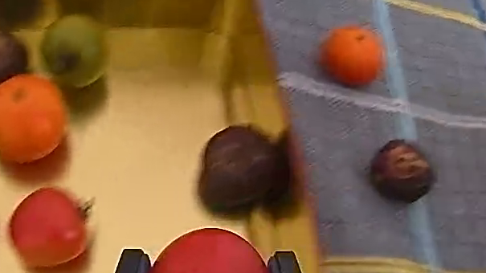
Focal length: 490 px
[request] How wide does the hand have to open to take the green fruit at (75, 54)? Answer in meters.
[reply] 0.03 m
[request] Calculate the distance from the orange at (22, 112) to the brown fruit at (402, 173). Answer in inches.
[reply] 7 in
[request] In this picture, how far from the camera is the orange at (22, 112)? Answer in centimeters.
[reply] 21 cm
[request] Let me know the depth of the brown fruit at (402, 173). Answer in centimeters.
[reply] 24 cm
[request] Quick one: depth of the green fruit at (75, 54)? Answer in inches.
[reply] 9 in
